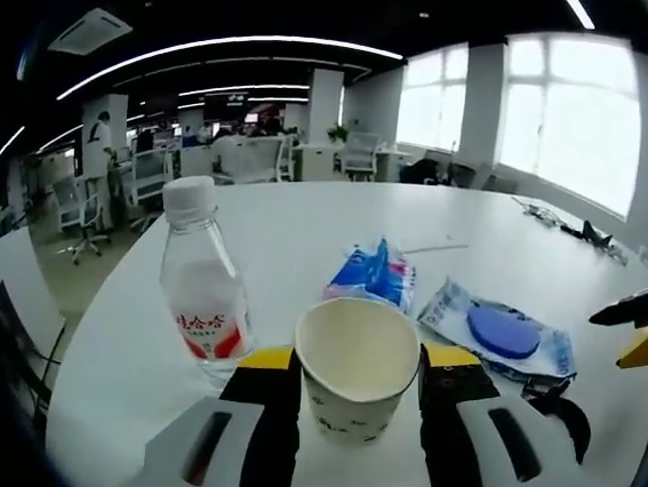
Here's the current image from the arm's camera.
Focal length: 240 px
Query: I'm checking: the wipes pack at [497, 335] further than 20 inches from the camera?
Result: No
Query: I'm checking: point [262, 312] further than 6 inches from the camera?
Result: Yes
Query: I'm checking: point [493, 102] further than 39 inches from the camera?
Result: Yes
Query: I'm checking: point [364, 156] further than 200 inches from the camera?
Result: No
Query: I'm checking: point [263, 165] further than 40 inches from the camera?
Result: Yes
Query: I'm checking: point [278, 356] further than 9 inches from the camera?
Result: No
